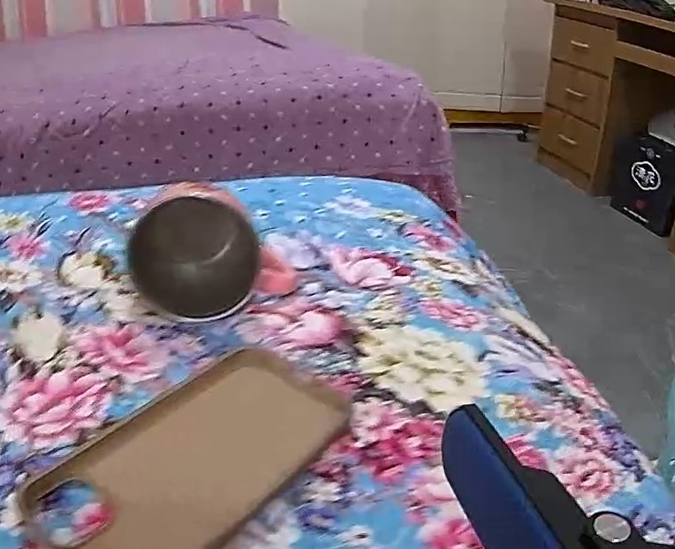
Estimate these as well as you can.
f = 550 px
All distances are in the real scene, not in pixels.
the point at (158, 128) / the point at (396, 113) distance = 45.9 centimeters
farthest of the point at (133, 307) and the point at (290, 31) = The point at (290, 31)
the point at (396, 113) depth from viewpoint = 104.7 centimeters
